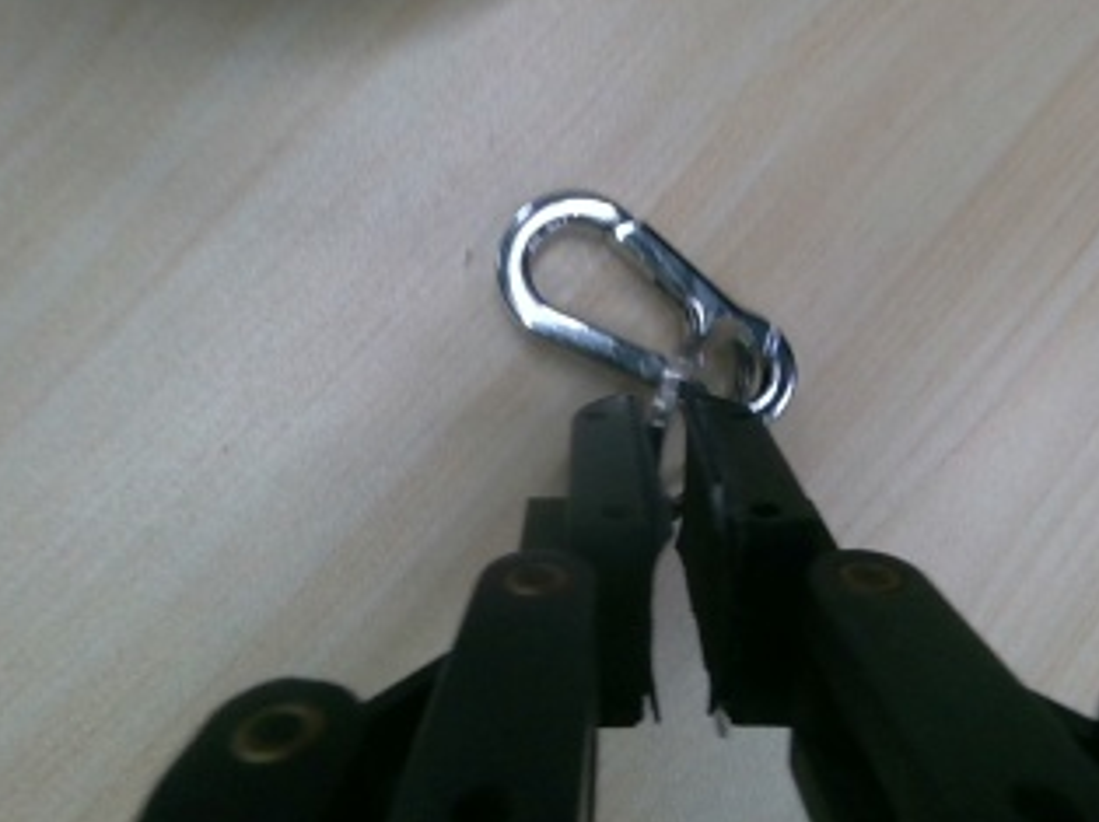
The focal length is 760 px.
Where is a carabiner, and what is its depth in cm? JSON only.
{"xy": [575, 208], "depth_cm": 11.6}
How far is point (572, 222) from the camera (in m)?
0.116
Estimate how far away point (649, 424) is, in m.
0.103
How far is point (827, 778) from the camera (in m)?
0.068
